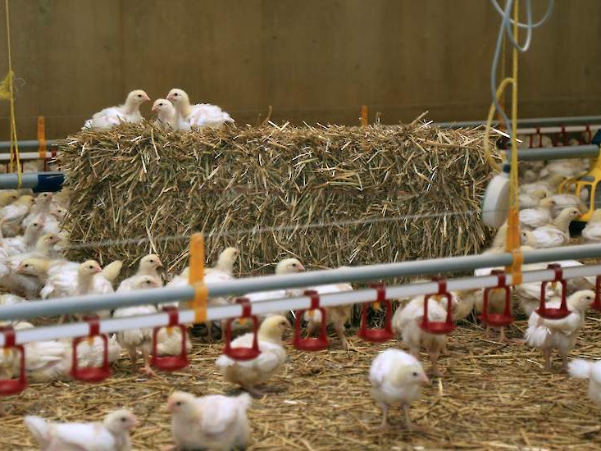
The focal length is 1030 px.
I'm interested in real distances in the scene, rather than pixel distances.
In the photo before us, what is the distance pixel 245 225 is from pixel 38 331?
2445 mm

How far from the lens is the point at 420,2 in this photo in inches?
414

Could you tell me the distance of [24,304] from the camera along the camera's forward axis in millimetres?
3486

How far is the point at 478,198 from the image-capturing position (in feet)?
19.6

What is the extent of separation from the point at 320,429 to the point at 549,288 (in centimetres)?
183

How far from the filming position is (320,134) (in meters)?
5.90

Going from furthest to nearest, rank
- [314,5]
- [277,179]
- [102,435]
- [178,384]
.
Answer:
1. [314,5]
2. [277,179]
3. [178,384]
4. [102,435]

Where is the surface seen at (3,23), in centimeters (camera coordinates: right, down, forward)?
(-267, -182, 920)

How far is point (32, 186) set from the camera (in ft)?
20.7

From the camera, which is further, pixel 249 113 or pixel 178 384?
pixel 249 113

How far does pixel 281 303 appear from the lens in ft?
12.5

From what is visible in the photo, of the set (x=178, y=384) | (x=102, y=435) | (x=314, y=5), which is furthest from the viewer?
(x=314, y=5)

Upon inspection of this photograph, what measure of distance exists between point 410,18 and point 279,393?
6576mm

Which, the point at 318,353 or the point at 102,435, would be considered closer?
the point at 102,435

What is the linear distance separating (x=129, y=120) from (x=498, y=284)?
356 cm

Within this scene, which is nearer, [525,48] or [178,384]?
[525,48]

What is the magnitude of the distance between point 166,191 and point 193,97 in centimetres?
418

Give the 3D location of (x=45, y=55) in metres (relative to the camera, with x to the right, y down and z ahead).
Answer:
(-2.33, -1.56, 9.36)

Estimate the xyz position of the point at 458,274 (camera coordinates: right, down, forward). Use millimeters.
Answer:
(915, 282, 5971)

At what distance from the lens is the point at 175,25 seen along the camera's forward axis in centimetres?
968

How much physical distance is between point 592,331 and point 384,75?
5332 mm

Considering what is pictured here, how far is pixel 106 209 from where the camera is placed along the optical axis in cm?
587

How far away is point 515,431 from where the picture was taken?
4.33 metres
